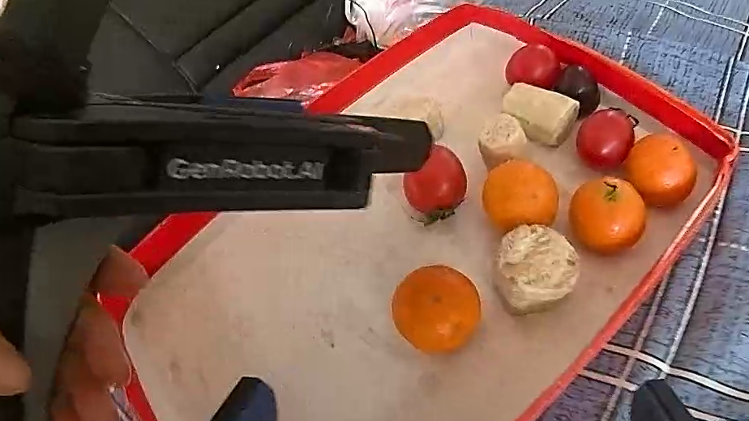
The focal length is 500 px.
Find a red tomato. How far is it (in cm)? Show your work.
Position in the image: (434, 189)
Endpoints: (413, 208), (460, 162)
Span in the image = √((460 − 413)² + (208 − 162)²) = 66 px
True span ≈ 3.2 cm
Depth = focal length × true span ÷ span in the image = 500 × 3.2 ÷ 66 = 24.2 cm
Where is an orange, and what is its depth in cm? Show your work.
Position in the image: (434, 302)
Endpoints: (405, 277), (467, 339)
Span in the image = √((467 − 405)² + (339 − 277)²) = 88 px
True span ≈ 3.6 cm
Depth = focal length × true span ÷ span in the image = 500 × 3.6 ÷ 88 = 20.5 cm
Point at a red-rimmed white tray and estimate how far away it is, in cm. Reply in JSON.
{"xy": [281, 298], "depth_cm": 24.1}
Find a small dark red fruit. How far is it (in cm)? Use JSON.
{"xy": [533, 64], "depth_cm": 26.7}
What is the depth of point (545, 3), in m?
0.351
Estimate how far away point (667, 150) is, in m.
0.217
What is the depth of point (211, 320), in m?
0.239
